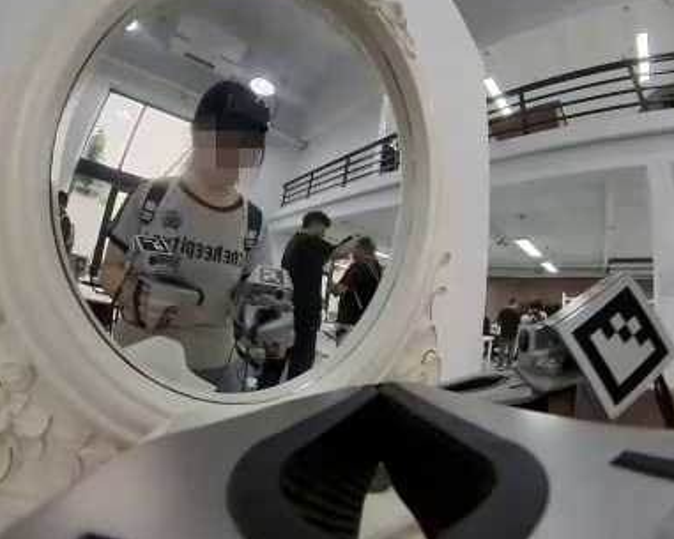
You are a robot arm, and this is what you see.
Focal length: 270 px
Taking depth into account, pixel (503, 417) and pixel (144, 409) are two hundred forty-three millimetres apart.
The actual distance between pixel (245, 433) and pixel (158, 416) is close to one hundred seventy-four millimetres.
From the camera's viewpoint, the closer of pixel (144, 409) and pixel (225, 474) is pixel (225, 474).
In this image, the depth of pixel (503, 417) is roughly sixty-nine millimetres.
